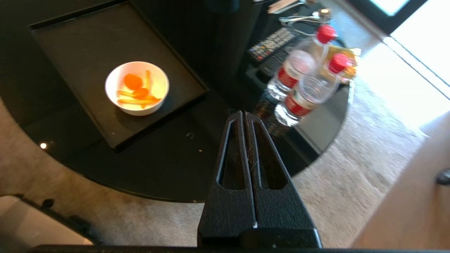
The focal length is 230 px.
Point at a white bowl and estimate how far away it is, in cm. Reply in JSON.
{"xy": [135, 67], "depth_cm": 48.5}
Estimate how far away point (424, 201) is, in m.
1.087
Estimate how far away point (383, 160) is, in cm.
112.8
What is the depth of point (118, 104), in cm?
43.7
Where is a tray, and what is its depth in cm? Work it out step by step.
Position in the image: (102, 37)
Edge pixels: (71, 91), (157, 32)
Span in pixels = sqrt((157 - 71)^2 + (91 - 32)^2) = 104 px
Real span: about 24.3 cm
Distance from the camera = focal length * real span / span in pixels = 230 * 24.3 / 104 = 53.7 cm
